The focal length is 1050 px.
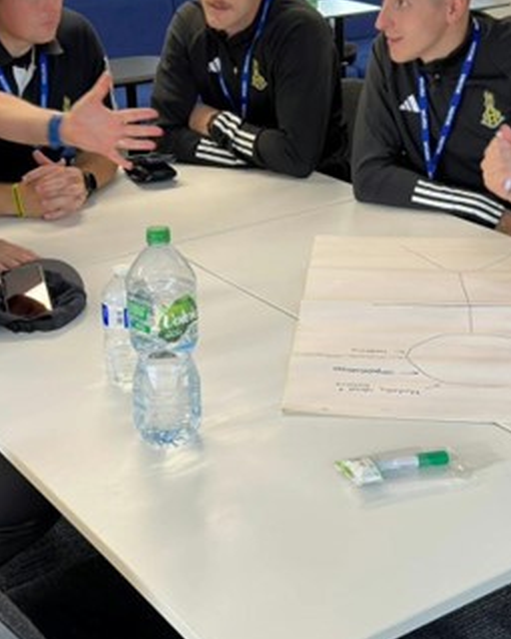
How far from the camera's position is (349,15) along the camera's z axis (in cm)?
561

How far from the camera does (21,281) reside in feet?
6.52

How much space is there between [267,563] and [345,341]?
1.97 ft

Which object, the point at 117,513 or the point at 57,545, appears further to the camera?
the point at 57,545

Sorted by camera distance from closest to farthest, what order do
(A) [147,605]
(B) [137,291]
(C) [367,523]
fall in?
(C) [367,523] < (A) [147,605] < (B) [137,291]

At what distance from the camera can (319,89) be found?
9.11 feet

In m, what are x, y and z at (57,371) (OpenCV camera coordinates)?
(-0.32, 0.09, 1.72)

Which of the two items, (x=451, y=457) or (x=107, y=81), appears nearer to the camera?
(x=451, y=457)

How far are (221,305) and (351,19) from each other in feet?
16.4

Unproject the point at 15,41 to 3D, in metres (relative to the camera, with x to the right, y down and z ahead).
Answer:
(-0.59, -0.68, 2.63)

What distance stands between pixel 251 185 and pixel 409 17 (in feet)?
1.90

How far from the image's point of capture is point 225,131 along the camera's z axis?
2862mm

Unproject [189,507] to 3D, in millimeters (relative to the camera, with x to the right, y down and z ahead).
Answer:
(-85, 244, 1344)

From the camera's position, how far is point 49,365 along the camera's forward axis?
174 centimetres

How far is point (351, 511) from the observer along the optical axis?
1.33m

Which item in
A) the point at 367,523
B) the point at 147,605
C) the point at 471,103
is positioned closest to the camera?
the point at 367,523

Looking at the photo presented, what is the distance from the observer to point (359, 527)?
1.30m

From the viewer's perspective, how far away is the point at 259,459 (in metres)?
1.45

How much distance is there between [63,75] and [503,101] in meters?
1.15

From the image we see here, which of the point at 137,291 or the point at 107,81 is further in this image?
the point at 107,81

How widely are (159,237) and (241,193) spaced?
96 cm

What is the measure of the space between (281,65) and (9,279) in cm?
117

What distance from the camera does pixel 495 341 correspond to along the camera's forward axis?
1.74 meters
